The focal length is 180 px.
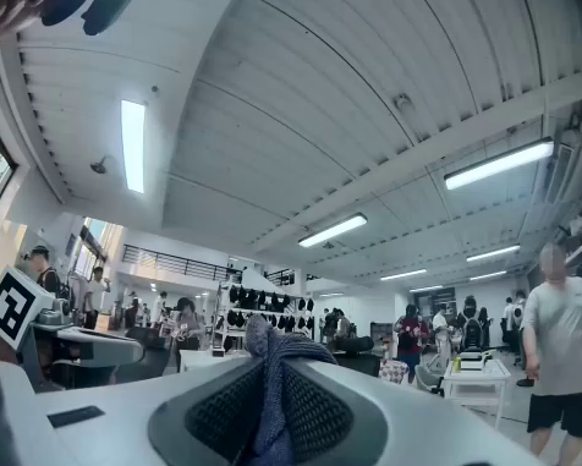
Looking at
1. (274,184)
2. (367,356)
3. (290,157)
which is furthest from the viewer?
(274,184)

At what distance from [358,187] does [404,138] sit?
2.443 ft

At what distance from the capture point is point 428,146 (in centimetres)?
162.8

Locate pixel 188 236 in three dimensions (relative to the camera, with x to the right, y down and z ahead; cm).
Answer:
(-204.9, 2.7, 343.5)

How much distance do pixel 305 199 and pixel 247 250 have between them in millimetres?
2078

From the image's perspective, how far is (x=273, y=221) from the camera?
3.286 metres

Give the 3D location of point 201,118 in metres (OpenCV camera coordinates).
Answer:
(-0.809, -1.110, 1.537)

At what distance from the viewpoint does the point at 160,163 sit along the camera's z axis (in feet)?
5.859

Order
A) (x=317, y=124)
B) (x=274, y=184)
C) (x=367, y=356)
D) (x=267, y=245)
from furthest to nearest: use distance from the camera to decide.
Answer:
(x=267, y=245), (x=274, y=184), (x=317, y=124), (x=367, y=356)

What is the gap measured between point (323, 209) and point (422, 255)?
11.442 ft

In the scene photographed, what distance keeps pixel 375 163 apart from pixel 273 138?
1.150 m

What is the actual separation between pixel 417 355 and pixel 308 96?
4.036 m

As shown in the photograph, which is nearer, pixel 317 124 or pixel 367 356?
pixel 367 356

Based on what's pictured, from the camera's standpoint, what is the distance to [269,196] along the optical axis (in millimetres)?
2646

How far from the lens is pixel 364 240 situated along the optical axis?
149.17 inches

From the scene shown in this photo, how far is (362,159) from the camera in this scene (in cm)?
199.2

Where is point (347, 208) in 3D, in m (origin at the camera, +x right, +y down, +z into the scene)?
(0.866, -0.383, 2.827)

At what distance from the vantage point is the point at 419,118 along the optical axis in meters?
1.461

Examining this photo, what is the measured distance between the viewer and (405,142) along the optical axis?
1.723 meters

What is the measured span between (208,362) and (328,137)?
267.7cm

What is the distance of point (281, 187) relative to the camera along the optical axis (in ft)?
8.145

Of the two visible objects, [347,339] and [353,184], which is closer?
[347,339]

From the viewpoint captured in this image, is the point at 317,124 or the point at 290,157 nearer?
the point at 317,124
